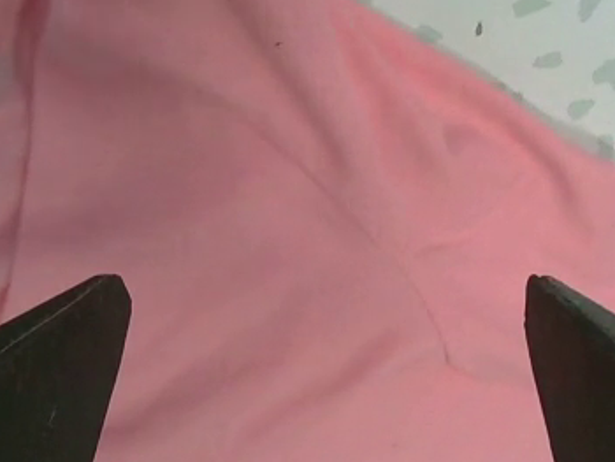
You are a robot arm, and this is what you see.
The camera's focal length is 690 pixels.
If the gripper travels 0.04 metres the way it's pointing, do its fingertips stop short of the point level with the darker salmon-pink cloth t-shirt near [132, 90]? (yes/no) yes
To open up space between the gripper and the darker salmon-pink cloth t-shirt near [132, 90], which way should the gripper move sideways? right
